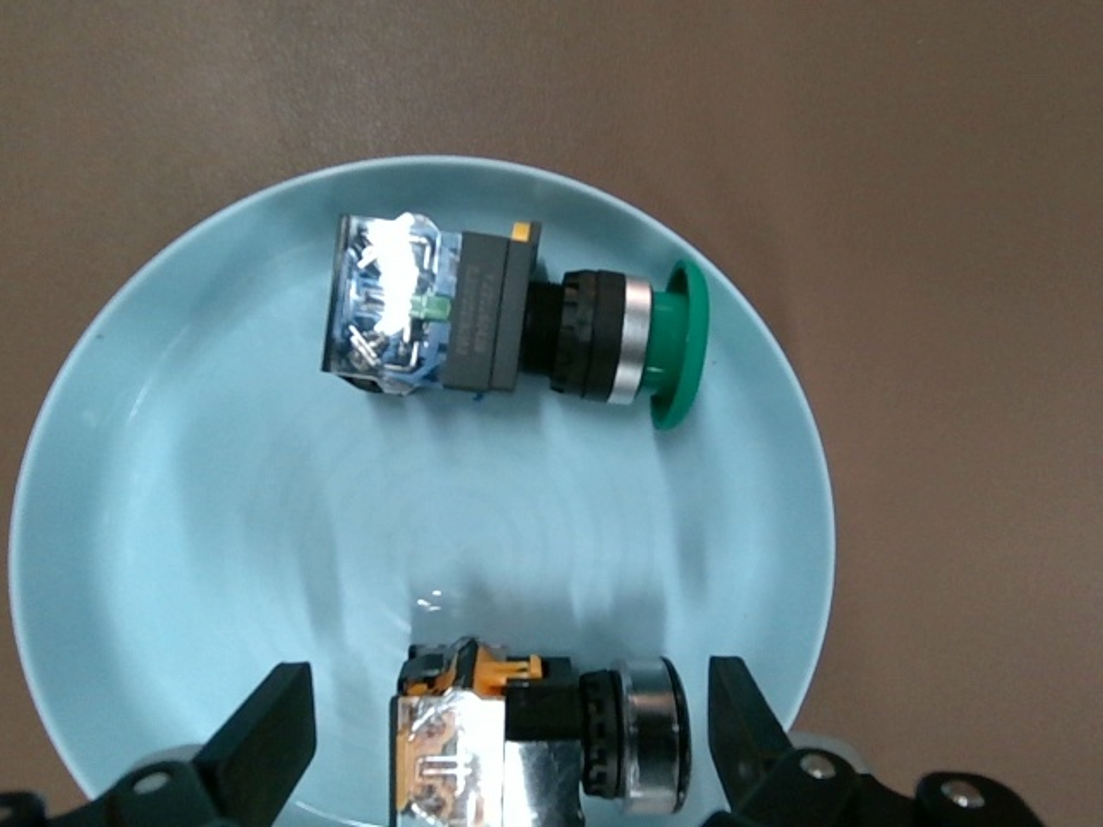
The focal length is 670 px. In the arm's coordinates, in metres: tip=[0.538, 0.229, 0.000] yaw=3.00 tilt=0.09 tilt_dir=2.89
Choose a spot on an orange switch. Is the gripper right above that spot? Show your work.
Orange switch: at (540, 753)
Spot straight below the gripper: (515, 673)
Gap right in the image ≈ 0.006 m
Gap up in the image ≈ -0.010 m
Image right, in the arm's axes = (cos(yaw), sin(yaw)) = (cos(3.00), sin(3.00)) = (-0.990, 0.141)
Image up, in the arm's axes = (-sin(yaw), cos(yaw)) = (-0.141, -0.990)
Move = gap right × image right + gap up × image up = 0.006 × (-0.990, 0.141) + (-0.010) × (-0.141, -0.990) = (-0.005, 0.011) m
Target = tip + move = (0.538, 0.229) + (-0.005, 0.011) = (0.533, 0.240) m
Distance to move = √((-0.005)² + 0.011²) = 0.012 m
Lined up (within 0.02 m)? 0.012 < 0.02, so yes
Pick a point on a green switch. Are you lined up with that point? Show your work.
Green switch: at (500, 323)
Spot straight below the gripper: (515, 673)
Gap right in the image ≈ -0.001 m
Gap up in the image ≈ 0.086 m
Image right, in the arm's axes = (cos(yaw), sin(yaw)) = (cos(3.00), sin(3.00)) = (-0.990, 0.141)
Image up, in the arm's axes = (-sin(yaw), cos(yaw)) = (-0.141, -0.990)
Move = gap right × image right + gap up × image up = -0.001 × (-0.990, 0.141) + 0.086 × (-0.141, -0.990) = (-0.011, -0.085) m
Target = tip + move = (0.538, 0.229) + (-0.011, -0.085) = (0.527, 0.144) m
Distance to move = √((-0.011)² + (-0.085)²) = 0.086 m
Lined up (within 0.02 m)? 0.086 ≥ 0.02, so no
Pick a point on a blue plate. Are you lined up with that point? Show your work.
Blue plate: at (155, 516)
Spot straight below the gripper: (515, 673)
Gap right in the image ≈ -0.085 m
Gap up in the image ≈ 0.041 m
Image right, in the arm's axes = (cos(yaw), sin(yaw)) = (cos(3.00), sin(3.00)) = (-0.990, 0.141)
Image up, in the arm's axes = (-sin(yaw), cos(yaw)) = (-0.141, -0.990)
Move = gap right × image right + gap up × image up = -0.085 × (-0.990, 0.141) + 0.041 × (-0.141, -0.990) = (0.078, -0.053) m
Target = tip + move = (0.538, 0.229) + (0.078, -0.053) = (0.616, 0.176) m
Distance to move = √(0.078² + (-0.053)²) = 0.094 m
Lined up (within 0.02 m)? 0.094 ≥ 0.02, so no
